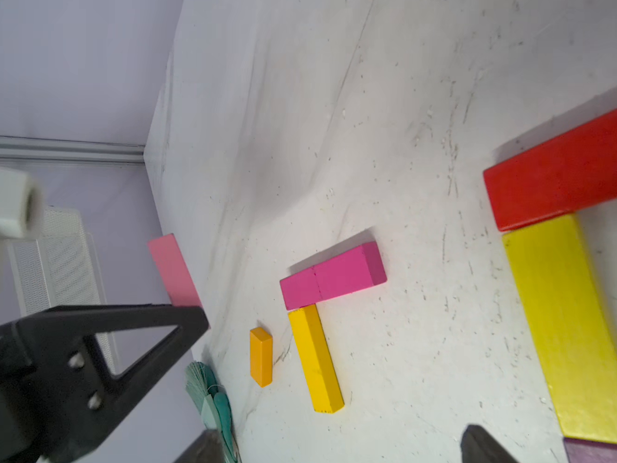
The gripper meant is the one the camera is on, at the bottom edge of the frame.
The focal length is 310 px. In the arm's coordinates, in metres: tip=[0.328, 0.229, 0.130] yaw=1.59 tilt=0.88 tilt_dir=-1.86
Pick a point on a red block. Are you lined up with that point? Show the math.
Red block: pixel (612, 157)
Spot straight below the gripper: (504, 333)
Error right in the image ~ 0.036 m
Error up in the image ~ 0.082 m
Image right, in the arm's axes = (cos(yaw), sin(yaw)) = (cos(1.59), sin(1.59)) = (-0.019, 1.000)
Image up, in the arm's axes = (-sin(yaw), cos(yaw)) = (-1.000, -0.019)
Move = error right * image right + error up * image up = 0.036 * (-0.019, 1.000) + 0.082 * (-1.000, -0.019) = (-0.083, 0.034) m
Goal = tip + move = (0.328, 0.229) + (-0.083, 0.034) = (0.245, 0.263) m
Distance to move = sqrt((-0.083)**2 + 0.034**2) = 0.090 m
Lined up (within 0.02 m)? 0.090 >= 0.02, so no
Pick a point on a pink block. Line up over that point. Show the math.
Pink block: pixel (164, 246)
Spot straight below the gripper: (504, 333)
Error right in the image ~ -0.167 m
Error up in the image ~ 0.036 m
Image right, in the arm's axes = (cos(yaw), sin(yaw)) = (cos(1.59), sin(1.59)) = (-0.019, 1.000)
Image up, in the arm's axes = (-sin(yaw), cos(yaw)) = (-1.000, -0.019)
Move = error right * image right + error up * image up = -0.167 * (-0.019, 1.000) + 0.036 * (-1.000, -0.019) = (-0.033, -0.168) m
Goal = tip + move = (0.328, 0.229) + (-0.033, -0.168) = (0.295, 0.061) m
Distance to move = sqrt((-0.033)**2 + (-0.168)**2) = 0.171 m
Lined up to begin with (within 0.02 m)? 0.171 >= 0.02, so no
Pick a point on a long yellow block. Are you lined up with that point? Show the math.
Long yellow block: pixel (260, 339)
Spot straight below the gripper: (504, 333)
Error right in the image ~ -0.260 m
Error up in the image ~ -0.090 m
Image right, in the arm's axes = (cos(yaw), sin(yaw)) = (cos(1.59), sin(1.59)) = (-0.019, 1.000)
Image up, in the arm's axes = (-sin(yaw), cos(yaw)) = (-1.000, -0.019)
Move = error right * image right + error up * image up = -0.260 * (-0.019, 1.000) + (-0.090) * (-1.000, -0.019) = (0.095, -0.258) m
Goal = tip + move = (0.328, 0.229) + (0.095, -0.258) = (0.423, -0.029) m
Distance to move = sqrt(0.095**2 + (-0.258)**2) = 0.275 m
Lined up (within 0.02 m)? 0.275 >= 0.02, so no
